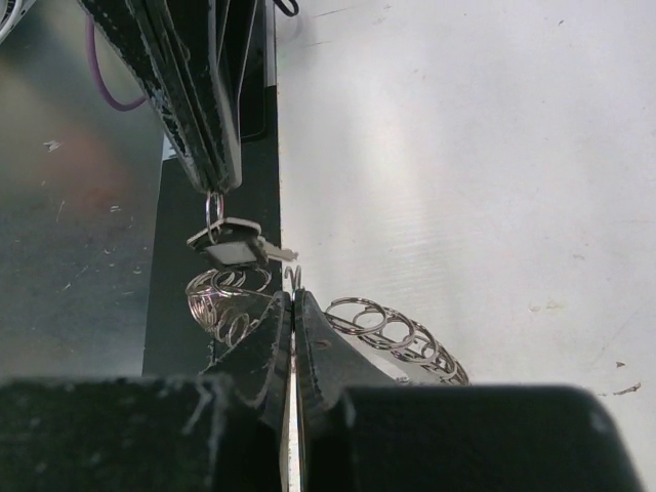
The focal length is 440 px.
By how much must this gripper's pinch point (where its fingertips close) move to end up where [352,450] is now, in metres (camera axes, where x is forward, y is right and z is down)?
(-0.118, 0.013, -0.005)

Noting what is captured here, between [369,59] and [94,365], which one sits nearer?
[94,365]

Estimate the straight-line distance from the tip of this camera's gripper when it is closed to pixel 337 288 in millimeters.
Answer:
222

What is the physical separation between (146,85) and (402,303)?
0.273 m

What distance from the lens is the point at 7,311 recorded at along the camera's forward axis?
0.431m

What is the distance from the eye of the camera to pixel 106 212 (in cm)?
45.0

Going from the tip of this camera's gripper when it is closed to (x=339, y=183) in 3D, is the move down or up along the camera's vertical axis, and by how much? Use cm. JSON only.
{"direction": "up", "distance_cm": 7.5}

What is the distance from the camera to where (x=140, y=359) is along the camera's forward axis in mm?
380

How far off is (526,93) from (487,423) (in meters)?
0.431

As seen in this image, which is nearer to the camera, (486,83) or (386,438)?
(386,438)

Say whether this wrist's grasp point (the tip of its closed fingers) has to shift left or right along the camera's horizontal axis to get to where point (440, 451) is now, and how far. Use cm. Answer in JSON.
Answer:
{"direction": "right", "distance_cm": 1.9}

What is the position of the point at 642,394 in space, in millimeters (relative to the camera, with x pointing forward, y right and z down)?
(301, 205, 97)

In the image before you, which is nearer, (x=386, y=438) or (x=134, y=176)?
(x=386, y=438)

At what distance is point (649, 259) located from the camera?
33.1 centimetres

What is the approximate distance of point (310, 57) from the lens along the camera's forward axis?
47.2cm

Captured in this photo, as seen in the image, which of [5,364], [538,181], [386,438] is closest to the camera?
[386,438]

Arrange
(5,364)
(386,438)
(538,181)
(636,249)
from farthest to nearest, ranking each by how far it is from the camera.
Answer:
(5,364), (538,181), (636,249), (386,438)

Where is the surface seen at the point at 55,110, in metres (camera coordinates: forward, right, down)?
(0.529, -0.341, -0.170)

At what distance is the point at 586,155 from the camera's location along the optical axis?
1.212ft

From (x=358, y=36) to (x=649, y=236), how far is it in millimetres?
323

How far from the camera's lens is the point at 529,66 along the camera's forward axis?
1.354 feet

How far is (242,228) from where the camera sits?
168 mm

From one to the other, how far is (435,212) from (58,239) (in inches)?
15.09

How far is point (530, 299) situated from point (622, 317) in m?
0.059

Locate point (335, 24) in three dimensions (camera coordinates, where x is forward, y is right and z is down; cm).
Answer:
(48.2, 0.8, -24.1)

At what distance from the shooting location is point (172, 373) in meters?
0.370

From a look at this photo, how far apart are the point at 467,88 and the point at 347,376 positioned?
1.303 ft
